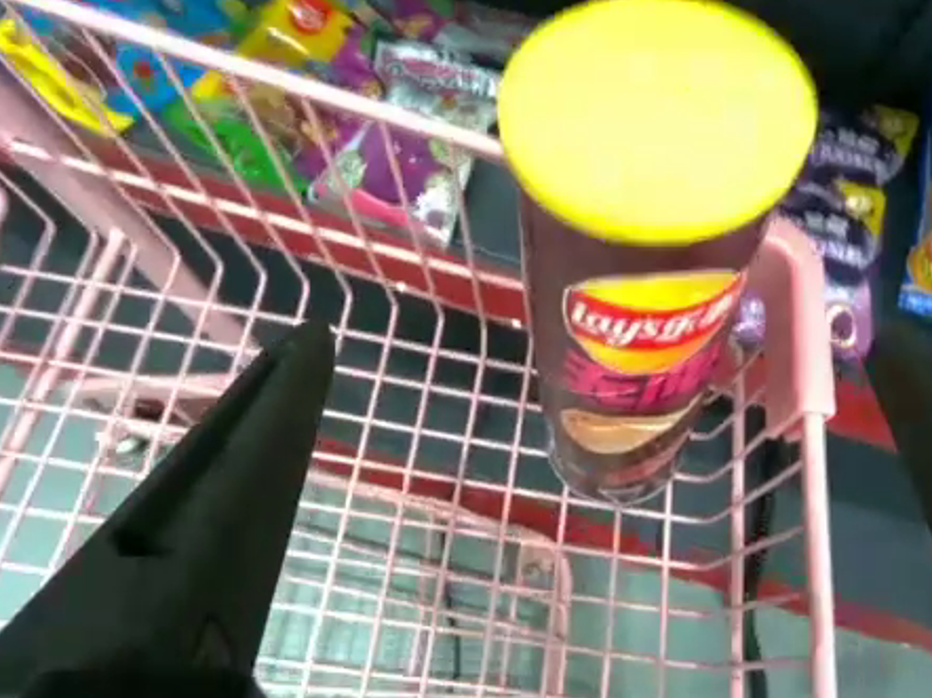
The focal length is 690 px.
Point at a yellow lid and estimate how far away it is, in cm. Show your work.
Location: (654, 91)
Edge pixels: (498, 119), (814, 119)
Apparent size = 814 - 498 = 316 px
Physical size ≈ 6.9 cm
Distance = focal length × physical size / apparent size = 690 × 6.9 / 316 = 15.1 cm
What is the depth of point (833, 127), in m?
0.57
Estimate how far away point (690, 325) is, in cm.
17.6
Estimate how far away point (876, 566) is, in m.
0.85
